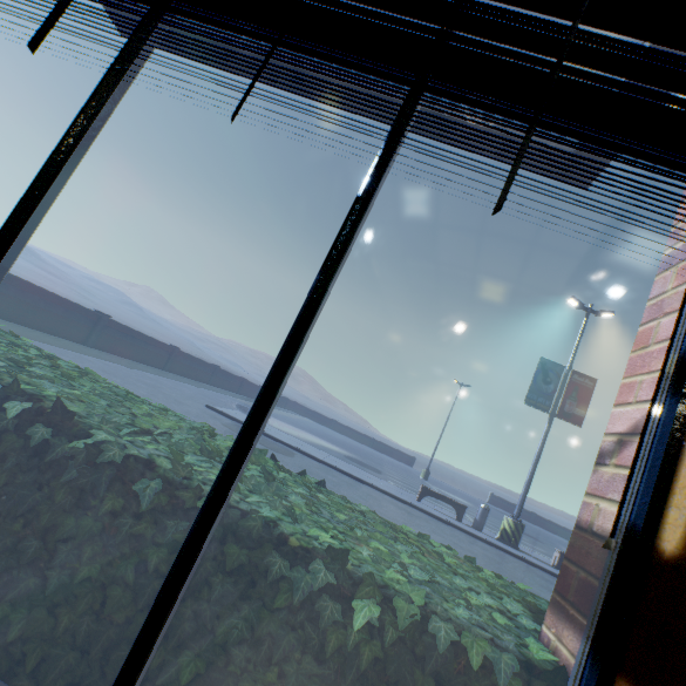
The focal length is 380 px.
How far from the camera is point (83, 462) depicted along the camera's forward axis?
3.96 ft

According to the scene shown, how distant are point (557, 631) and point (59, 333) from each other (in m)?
17.5

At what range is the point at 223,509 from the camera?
1093 millimetres

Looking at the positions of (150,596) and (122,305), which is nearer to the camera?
(150,596)

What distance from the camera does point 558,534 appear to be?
4955 cm

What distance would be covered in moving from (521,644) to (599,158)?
297 centimetres

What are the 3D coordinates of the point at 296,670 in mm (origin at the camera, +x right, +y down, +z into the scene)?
(-133, 930, 1033)

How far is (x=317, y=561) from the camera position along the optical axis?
109cm

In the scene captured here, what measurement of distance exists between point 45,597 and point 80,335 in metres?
17.2

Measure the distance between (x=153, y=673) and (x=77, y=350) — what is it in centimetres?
1507

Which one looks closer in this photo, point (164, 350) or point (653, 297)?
point (653, 297)

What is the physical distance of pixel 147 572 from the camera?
1129 millimetres

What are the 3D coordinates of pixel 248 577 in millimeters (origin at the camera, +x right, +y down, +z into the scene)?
(-285, 705, 1102)

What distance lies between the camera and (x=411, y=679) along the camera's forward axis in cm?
99

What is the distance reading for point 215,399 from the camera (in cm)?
1857

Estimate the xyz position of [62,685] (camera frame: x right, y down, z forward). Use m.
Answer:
(-0.82, 1.00, 1.07)

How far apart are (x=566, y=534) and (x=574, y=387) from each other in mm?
47387

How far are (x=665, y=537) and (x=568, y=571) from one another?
404 mm

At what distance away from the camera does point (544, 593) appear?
8.34 metres

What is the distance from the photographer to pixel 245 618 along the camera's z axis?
108cm

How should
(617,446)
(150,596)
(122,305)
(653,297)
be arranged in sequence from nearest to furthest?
(150,596) → (617,446) → (653,297) → (122,305)

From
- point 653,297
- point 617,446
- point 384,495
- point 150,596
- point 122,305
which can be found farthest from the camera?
point 122,305

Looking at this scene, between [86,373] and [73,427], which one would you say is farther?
[86,373]
